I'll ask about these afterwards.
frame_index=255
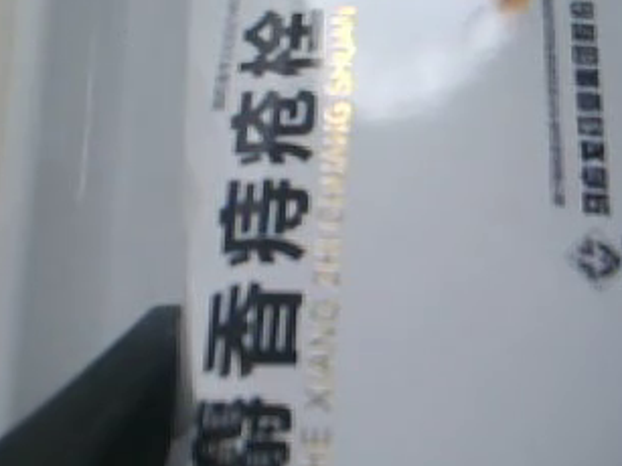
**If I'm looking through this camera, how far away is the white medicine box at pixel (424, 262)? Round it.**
10 centimetres

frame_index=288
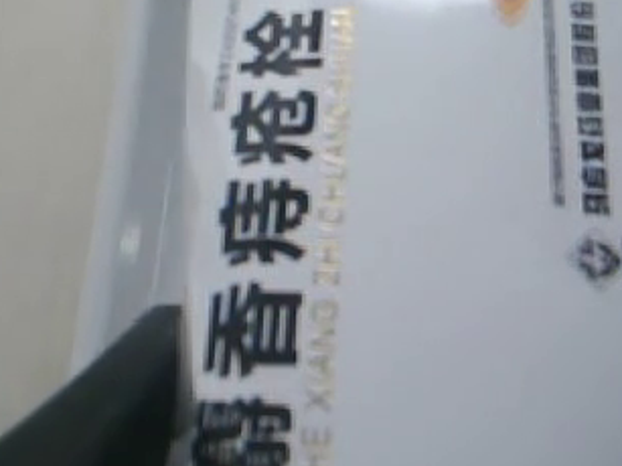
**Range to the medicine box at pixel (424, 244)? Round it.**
10 centimetres

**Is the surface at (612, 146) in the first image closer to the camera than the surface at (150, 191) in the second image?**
yes

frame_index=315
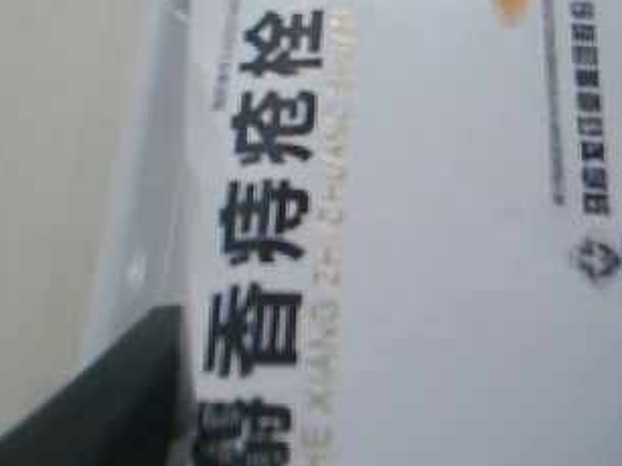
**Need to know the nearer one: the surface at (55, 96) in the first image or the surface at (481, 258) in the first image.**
the surface at (481, 258) in the first image

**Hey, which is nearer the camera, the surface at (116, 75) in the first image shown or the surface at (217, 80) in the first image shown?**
the surface at (217, 80) in the first image shown

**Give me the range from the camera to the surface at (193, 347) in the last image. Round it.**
10 centimetres

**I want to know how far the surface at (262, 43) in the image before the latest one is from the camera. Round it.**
11 centimetres

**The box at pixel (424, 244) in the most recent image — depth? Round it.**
10 centimetres

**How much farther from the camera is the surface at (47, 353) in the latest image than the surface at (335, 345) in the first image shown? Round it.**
15 centimetres

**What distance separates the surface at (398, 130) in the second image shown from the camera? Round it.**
10 centimetres

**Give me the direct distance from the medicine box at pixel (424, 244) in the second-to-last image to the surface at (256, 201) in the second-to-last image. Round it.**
2 centimetres

